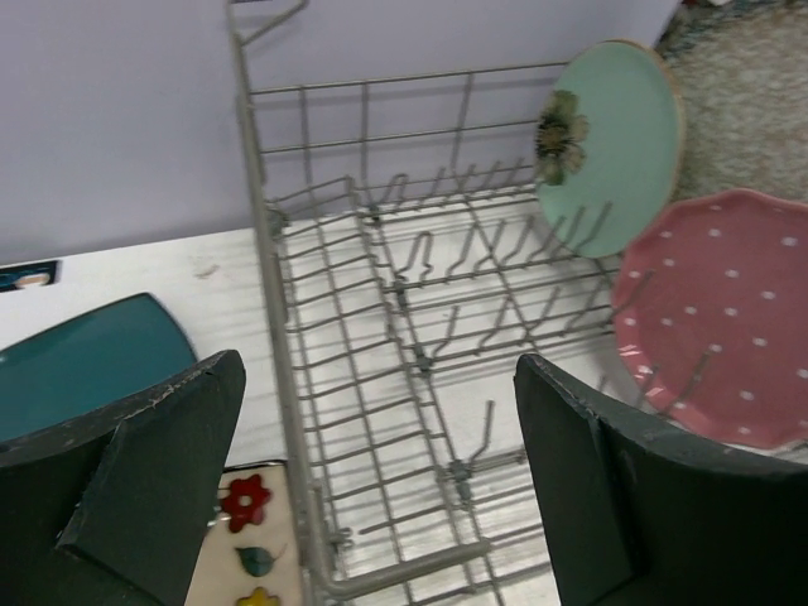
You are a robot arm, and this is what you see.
**Sorting detections by x ascending, would the pink dotted plate at (711, 293) come after or before an object sitting exactly at the image centre?
A) before
B) after**
B

**If something struck the pink dotted plate at (711, 293) on its right as seen in the photo, would the pink dotted plate at (711, 293) move toward the middle or the edge of the frame?
A) the edge
B) the middle**
B

